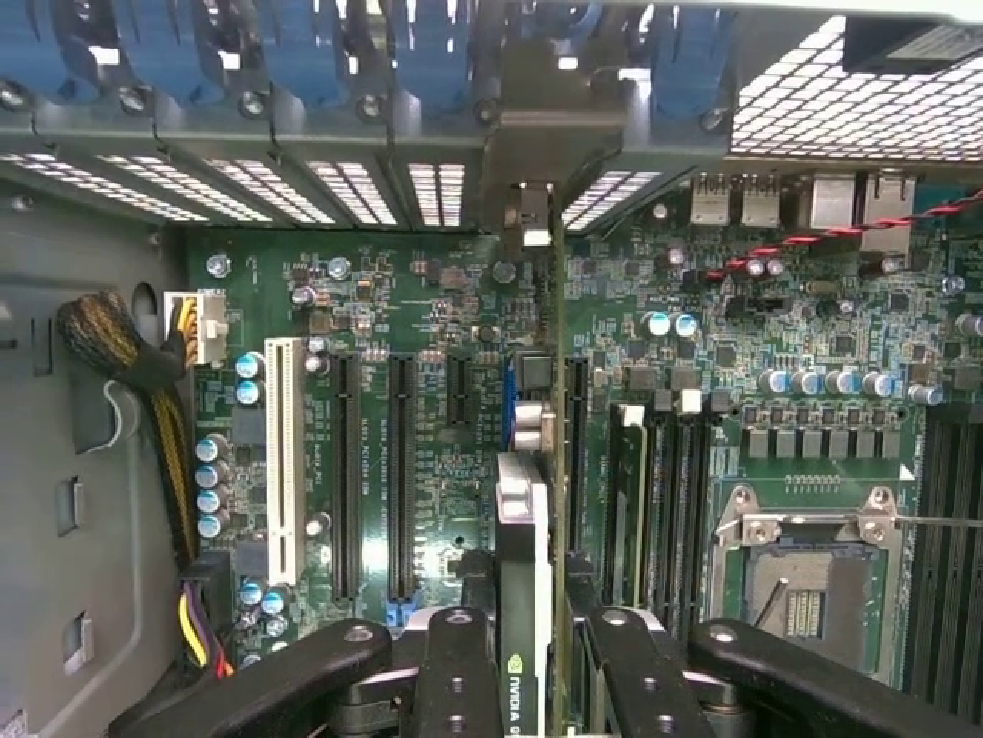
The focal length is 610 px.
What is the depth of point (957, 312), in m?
0.229
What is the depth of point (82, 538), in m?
0.165
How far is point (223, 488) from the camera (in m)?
0.216
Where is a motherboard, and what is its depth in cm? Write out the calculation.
Position in the image: (748, 400)
Edges: (196, 426), (923, 450)
Apparent span = sqrt((923 - 196)^2 + (450 - 426)^2) = 727 px
True span: about 27.5 cm
Depth = focal length * true span / apparent span = 610 * 27.5 / 727 = 23.1 cm
